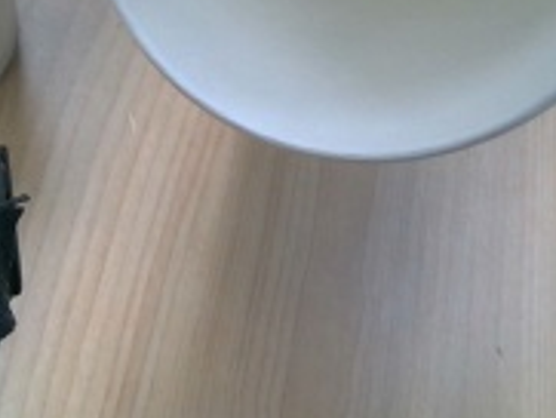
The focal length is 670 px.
[request] Estimate depth: point (486, 170). In cm, please.
[reply] approx. 26.4 cm
[request] What distance is point (66, 133) from the camera at? In cm, please.
[reply] approx. 22.0 cm
[request] Does point (29, 370) fall at a range of less than 9 cm from the camera? (Y/N)
[reply] N
[request] Distance, point (23, 324) to point (29, 370)? In cm, please.
[reply] approx. 1.4 cm
